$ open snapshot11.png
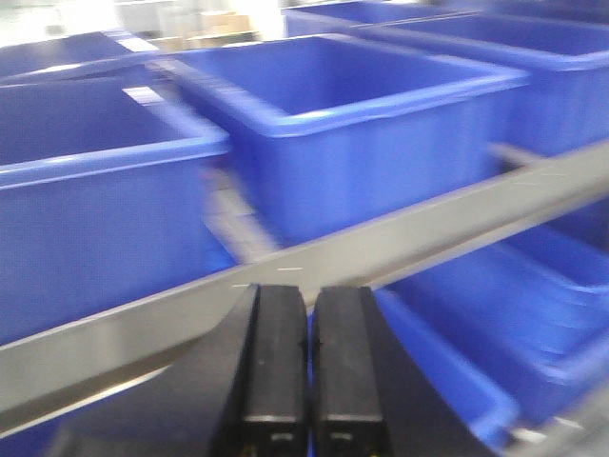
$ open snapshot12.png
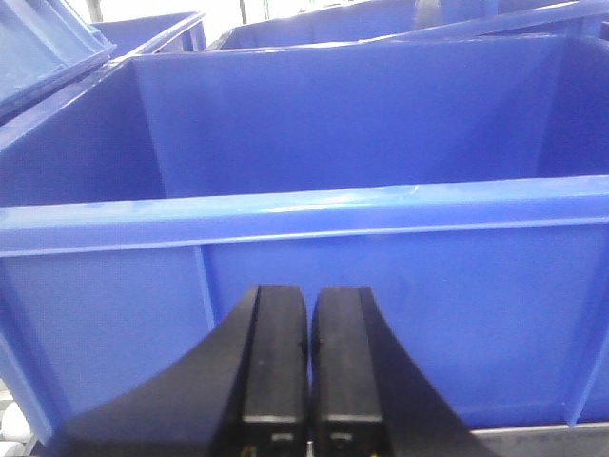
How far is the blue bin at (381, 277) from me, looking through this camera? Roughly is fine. 0.22 meters.
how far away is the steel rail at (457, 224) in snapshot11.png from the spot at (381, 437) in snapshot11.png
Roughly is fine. 0.61 meters.
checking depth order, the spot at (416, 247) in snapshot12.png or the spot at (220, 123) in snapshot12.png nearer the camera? The spot at (416, 247) in snapshot12.png.
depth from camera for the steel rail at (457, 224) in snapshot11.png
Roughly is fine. 0.64 meters.
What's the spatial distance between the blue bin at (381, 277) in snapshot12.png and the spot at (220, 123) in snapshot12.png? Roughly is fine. 0.34 meters.
